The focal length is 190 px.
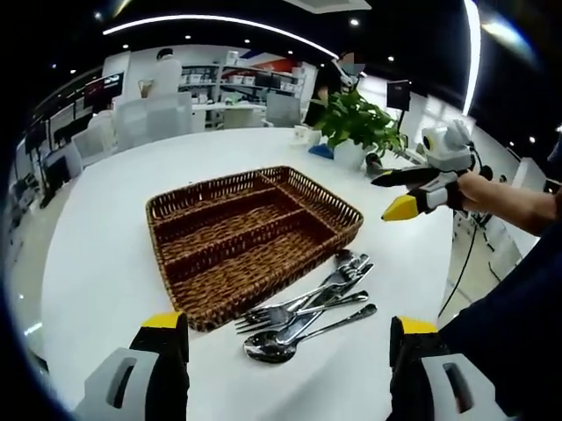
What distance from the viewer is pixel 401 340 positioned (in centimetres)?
6.8

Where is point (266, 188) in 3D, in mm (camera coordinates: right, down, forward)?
(-54, -85, 401)

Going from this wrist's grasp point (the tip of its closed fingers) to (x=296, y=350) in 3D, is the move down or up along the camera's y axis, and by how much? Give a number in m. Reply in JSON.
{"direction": "down", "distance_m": 0.091}

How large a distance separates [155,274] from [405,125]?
5.57 m

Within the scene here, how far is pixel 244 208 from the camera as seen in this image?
0.35m

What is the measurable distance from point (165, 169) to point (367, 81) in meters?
5.79

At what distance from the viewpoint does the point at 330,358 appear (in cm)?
18.2

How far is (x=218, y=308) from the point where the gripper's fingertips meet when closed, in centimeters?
8.6

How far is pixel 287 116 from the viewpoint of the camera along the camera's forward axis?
6.480ft

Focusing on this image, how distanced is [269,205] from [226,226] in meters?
0.11

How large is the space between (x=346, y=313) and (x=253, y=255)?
16.5 cm

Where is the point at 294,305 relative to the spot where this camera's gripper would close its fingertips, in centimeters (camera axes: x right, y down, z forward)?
(0.7, 5.5, 10.8)

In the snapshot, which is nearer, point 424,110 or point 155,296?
point 155,296

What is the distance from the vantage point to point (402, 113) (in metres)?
1.44

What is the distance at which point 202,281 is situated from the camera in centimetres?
22.6

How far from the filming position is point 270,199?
1.249 feet

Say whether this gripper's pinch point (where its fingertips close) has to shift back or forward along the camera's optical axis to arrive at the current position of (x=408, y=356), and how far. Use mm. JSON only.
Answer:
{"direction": "back", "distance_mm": 70}

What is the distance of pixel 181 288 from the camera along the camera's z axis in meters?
0.21

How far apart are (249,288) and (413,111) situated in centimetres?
564.5

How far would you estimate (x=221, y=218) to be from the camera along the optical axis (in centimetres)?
32.0

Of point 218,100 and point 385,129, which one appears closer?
point 385,129

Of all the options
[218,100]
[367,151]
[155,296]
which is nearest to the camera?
[155,296]

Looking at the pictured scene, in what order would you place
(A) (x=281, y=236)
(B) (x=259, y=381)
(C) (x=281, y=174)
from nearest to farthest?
(B) (x=259, y=381)
(A) (x=281, y=236)
(C) (x=281, y=174)

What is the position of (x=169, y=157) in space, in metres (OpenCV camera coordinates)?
(-0.444, -0.253, 0.533)

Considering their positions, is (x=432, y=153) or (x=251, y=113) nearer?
(x=432, y=153)

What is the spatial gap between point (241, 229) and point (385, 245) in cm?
31.0

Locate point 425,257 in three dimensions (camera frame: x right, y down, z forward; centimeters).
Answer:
(33.9, 7.7, 37.4)
